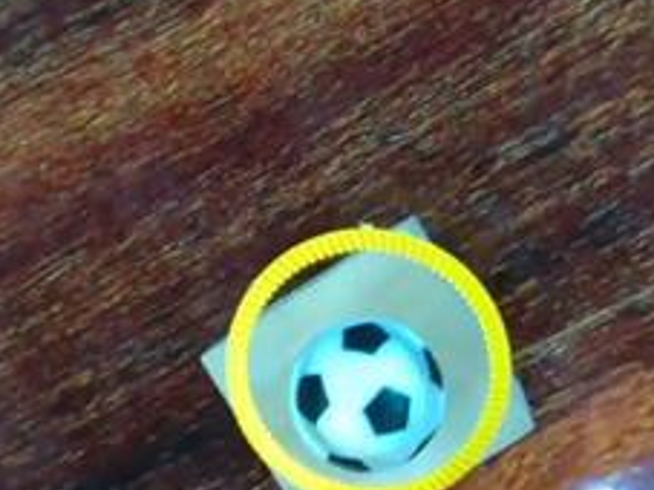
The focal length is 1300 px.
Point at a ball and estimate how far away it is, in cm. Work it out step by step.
Location: (367, 373)
Endpoints: (292, 394), (442, 394)
Apparent size = 442 - 292 = 150 px
Physical size ~ 3.3 cm
Depth = focal length * physical size / apparent size = 1300 * 3.3 / 150 = 28.6 cm
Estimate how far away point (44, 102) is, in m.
0.376
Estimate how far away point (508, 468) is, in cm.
37.8
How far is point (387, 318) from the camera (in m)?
0.315
